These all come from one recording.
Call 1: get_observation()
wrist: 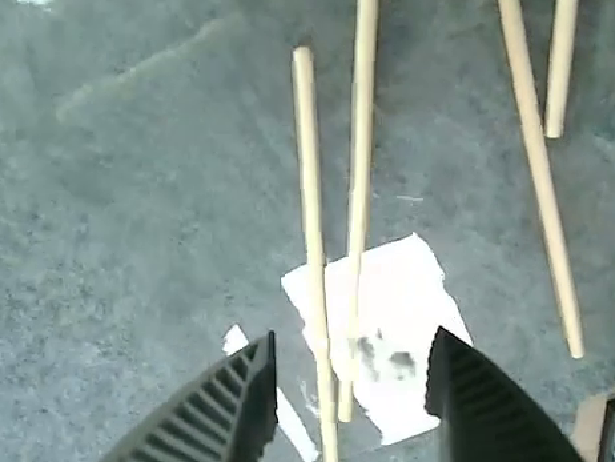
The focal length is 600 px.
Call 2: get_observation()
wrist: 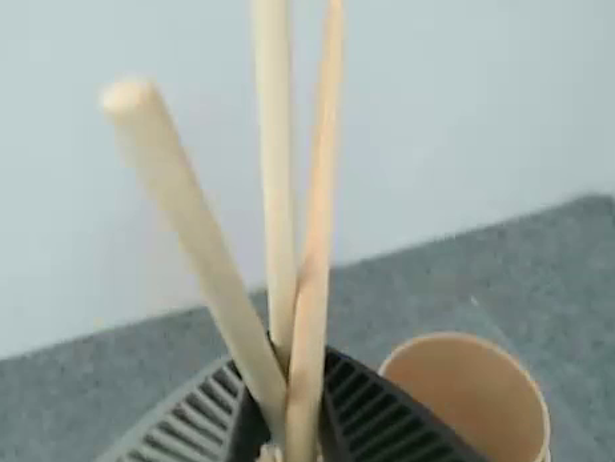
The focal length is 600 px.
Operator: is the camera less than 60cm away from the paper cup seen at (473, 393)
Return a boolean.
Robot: true
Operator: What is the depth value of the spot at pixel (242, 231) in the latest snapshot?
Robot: 51.8cm
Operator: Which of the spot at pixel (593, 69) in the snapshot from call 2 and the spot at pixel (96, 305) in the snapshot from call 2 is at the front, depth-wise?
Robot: the spot at pixel (96, 305) in the snapshot from call 2
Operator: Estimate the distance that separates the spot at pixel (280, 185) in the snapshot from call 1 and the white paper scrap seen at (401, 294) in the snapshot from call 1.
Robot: 6.0cm
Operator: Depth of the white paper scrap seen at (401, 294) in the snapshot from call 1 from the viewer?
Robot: 22.2cm
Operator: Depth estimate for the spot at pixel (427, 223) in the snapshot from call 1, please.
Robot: 21.3cm
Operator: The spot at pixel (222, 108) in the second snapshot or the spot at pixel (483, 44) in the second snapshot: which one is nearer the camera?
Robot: the spot at pixel (222, 108) in the second snapshot
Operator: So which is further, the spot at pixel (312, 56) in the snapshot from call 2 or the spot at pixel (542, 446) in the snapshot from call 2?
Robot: the spot at pixel (312, 56) in the snapshot from call 2
